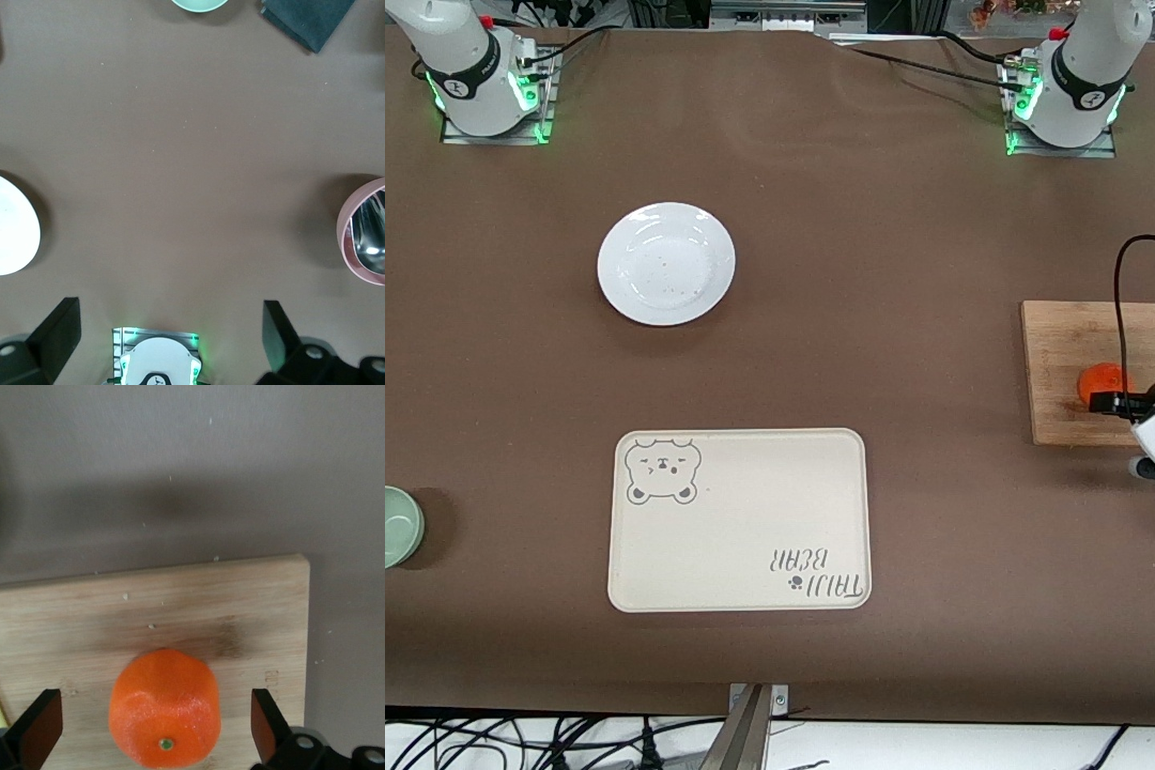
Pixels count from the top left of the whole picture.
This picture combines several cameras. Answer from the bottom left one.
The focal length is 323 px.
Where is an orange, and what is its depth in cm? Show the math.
Pixel: (165, 706)
Opposite edges: (109, 710), (219, 706)
Size in the image = √((219 - 109)² + (710 - 706)²) = 110 px
Physical size ≈ 6.7 cm
Distance from the camera = focal length × physical size / size in the image = 323 × 6.7 / 110 = 19.7 cm
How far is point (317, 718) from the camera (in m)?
0.272
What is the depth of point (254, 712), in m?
0.144
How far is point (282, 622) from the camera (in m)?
0.222
